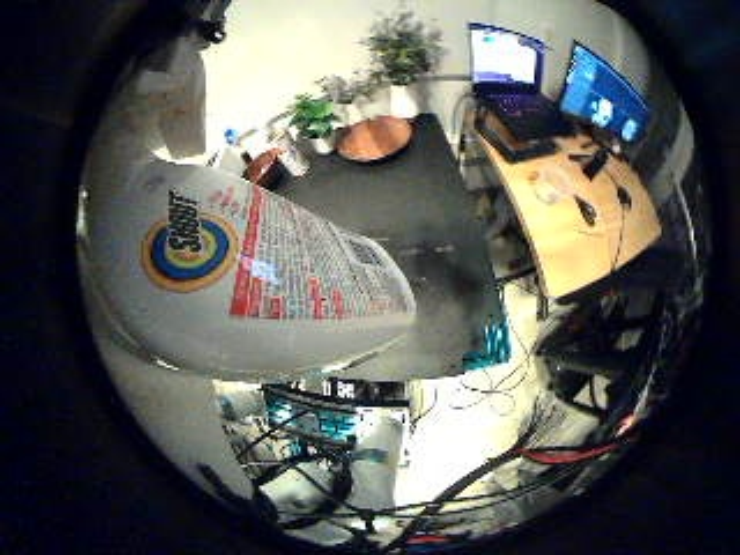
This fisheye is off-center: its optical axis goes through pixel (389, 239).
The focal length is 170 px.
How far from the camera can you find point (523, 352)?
0.82 meters

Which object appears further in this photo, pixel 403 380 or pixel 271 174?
pixel 271 174

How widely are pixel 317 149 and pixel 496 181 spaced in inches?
45.69

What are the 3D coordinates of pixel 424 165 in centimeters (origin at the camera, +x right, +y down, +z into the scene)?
(9.7, -21.3, 51.5)

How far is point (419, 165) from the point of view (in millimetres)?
518

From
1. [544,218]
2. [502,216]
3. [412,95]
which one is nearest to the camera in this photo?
[544,218]

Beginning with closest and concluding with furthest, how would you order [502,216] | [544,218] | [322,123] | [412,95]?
[544,218], [322,123], [412,95], [502,216]

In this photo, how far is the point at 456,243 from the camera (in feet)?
1.29

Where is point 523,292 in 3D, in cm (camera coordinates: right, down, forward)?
(90.0, 40.3, 98.5)

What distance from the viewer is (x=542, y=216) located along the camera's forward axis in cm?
39.4

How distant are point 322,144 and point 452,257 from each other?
1.847 ft

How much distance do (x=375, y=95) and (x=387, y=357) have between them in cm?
89.7

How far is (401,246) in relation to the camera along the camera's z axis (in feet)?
1.35

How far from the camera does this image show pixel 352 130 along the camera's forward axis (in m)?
0.59

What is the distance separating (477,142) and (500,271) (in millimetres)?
851

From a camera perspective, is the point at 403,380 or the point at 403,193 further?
the point at 403,193

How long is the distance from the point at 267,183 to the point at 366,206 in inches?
16.14

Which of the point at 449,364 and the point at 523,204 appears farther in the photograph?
the point at 523,204

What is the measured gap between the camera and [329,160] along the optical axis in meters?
0.59

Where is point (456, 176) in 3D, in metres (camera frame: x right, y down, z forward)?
(0.186, -0.167, 0.479)

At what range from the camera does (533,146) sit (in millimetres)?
505

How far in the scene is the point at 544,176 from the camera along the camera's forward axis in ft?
1.19

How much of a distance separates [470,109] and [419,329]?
87.8 cm
